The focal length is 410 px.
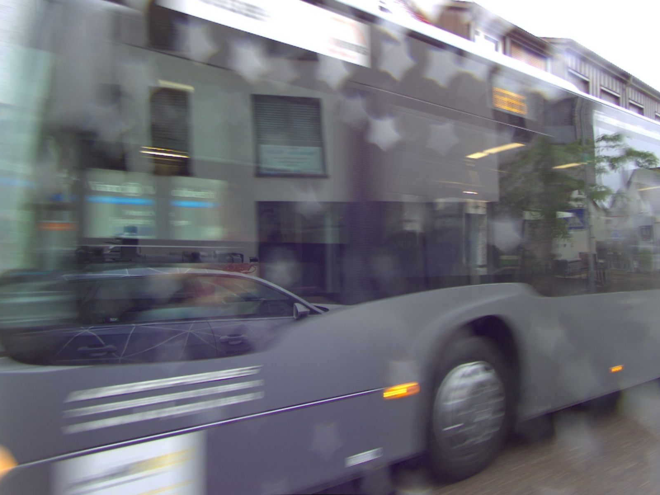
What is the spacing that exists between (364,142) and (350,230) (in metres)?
0.48

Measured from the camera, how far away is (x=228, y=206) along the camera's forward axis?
218 centimetres

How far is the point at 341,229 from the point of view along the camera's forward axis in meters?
2.18

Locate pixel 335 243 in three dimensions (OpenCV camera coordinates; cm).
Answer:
(3, -2, 221)

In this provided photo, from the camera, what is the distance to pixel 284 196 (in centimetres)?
230

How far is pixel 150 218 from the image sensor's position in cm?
162

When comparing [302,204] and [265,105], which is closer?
[265,105]

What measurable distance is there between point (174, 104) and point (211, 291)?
0.92m

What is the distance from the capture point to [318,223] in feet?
7.54

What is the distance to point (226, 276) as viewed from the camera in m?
2.16

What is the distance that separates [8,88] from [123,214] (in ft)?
1.99

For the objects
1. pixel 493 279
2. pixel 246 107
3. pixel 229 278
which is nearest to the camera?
pixel 246 107

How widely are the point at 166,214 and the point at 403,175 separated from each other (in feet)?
12.8

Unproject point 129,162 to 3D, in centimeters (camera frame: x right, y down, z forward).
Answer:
(-83, -34, 166)

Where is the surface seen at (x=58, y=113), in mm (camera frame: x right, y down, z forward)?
(-889, -421, 1319)

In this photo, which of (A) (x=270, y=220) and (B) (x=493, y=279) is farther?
(B) (x=493, y=279)

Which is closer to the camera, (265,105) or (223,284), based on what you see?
(265,105)

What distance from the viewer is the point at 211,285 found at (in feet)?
7.09

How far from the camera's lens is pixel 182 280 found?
2.36m

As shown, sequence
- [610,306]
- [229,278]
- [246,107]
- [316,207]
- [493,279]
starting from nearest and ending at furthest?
1. [246,107]
2. [229,278]
3. [316,207]
4. [493,279]
5. [610,306]

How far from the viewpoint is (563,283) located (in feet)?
11.4

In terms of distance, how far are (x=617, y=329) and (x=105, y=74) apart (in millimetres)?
4217

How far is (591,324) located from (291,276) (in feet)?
8.95
